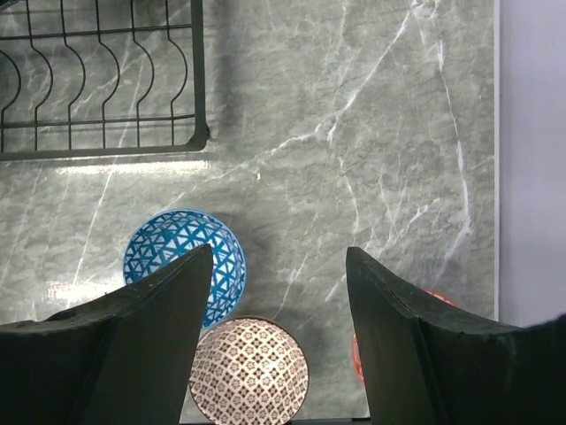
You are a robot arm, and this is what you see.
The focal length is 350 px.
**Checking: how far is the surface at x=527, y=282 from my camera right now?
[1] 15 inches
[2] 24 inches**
1

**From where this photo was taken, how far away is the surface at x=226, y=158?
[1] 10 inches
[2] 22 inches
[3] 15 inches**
3

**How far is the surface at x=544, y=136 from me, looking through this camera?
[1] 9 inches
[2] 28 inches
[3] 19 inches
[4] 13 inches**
4

